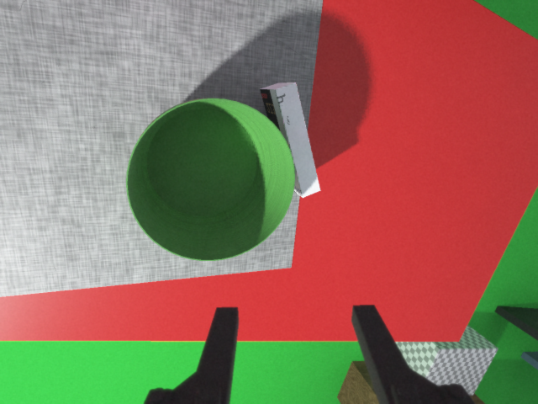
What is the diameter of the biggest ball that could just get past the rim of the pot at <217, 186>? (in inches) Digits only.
6
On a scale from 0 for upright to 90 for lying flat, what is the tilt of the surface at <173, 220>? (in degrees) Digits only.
13
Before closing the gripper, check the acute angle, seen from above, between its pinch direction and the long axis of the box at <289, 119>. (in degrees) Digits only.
75
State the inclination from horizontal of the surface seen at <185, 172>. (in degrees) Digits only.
0
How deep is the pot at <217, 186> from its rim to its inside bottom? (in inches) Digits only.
4
